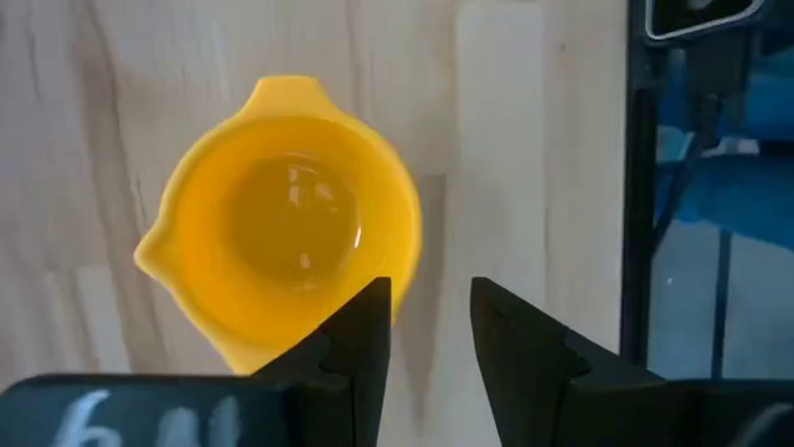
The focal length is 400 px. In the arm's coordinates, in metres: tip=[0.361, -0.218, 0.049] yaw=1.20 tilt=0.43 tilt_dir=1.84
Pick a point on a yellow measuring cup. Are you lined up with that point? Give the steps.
Yellow measuring cup: at (283, 221)
Spot straight below the gripper: (375, 260)
Gap right in the picture ~ -0.037 m
Gap up in the picture ~ 0.018 m
Picture right, in the arm's axes = (cos(yaw), sin(yaw)) = (cos(1.20), sin(1.20)) = (0.362, 0.932)
Picture up, in the arm's axes = (-sin(yaw), cos(yaw)) = (-0.932, 0.362)
Move = gap right * picture right + gap up * picture up = -0.037 * (0.362, 0.932) + 0.018 * (-0.932, 0.362) = (-0.030, -0.028) m
Target = tip + move = (0.361, -0.218) + (-0.030, -0.028) = (0.331, -0.246) m
Distance to move = sqrt((-0.030)**2 + (-0.028)**2) = 0.041 m
Lined up (within 0.02 m)? 0.041 >= 0.02, so no
